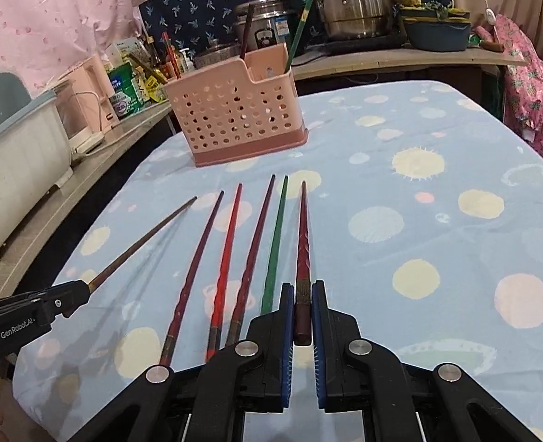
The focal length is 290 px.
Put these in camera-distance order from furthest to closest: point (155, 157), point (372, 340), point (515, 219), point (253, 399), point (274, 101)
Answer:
point (155, 157) > point (274, 101) > point (515, 219) > point (372, 340) > point (253, 399)

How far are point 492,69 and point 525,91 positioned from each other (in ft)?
0.44

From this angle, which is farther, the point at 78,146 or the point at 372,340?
the point at 78,146

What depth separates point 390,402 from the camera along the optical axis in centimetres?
5.3

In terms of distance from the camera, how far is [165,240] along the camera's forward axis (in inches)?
12.71

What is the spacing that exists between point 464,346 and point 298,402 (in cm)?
10.6

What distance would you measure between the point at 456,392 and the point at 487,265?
162 mm

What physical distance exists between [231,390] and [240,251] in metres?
0.21

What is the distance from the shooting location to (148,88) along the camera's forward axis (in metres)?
1.02

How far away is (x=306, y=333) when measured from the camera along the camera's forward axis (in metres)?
0.11

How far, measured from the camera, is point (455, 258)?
184mm

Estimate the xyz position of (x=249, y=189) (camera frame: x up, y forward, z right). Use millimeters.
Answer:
(39, 349, -27)

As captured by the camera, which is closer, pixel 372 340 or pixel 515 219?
pixel 372 340

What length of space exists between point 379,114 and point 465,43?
601 millimetres

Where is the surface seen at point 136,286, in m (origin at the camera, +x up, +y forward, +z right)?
(-0.068, 0.277, -0.144)

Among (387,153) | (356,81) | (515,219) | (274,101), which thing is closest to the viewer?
(515,219)

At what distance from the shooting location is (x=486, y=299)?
0.15 metres

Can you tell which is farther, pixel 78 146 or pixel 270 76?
pixel 78 146

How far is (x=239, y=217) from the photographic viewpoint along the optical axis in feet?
1.01

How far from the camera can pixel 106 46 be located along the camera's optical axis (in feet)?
3.14

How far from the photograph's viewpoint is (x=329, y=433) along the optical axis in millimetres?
126

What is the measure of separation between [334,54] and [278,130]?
2.069 ft

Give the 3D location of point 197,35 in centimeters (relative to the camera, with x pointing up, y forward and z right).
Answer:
(88.6, 115.7, -38.4)
